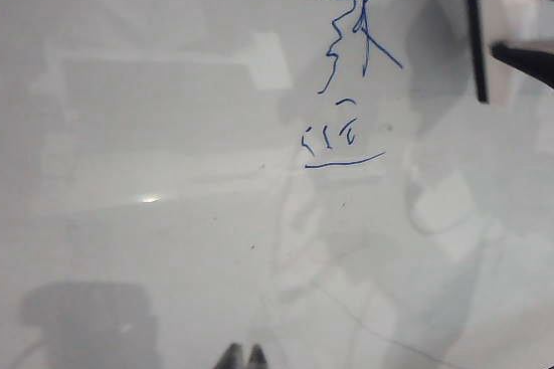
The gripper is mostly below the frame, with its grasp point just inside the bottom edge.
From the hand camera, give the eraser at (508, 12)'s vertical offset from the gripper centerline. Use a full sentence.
The TCP, moving up or down in the tool frame to center on the eraser at (508, 12), needs to go 2.8 centimetres up.

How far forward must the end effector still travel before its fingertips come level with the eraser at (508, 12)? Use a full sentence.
Projected onto the approach axis, the distance from the fingertips to the eraser at (508, 12) comes to 26.3 centimetres.

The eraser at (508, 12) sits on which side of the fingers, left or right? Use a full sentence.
To line up with the eraser at (508, 12), the gripper must shift right.

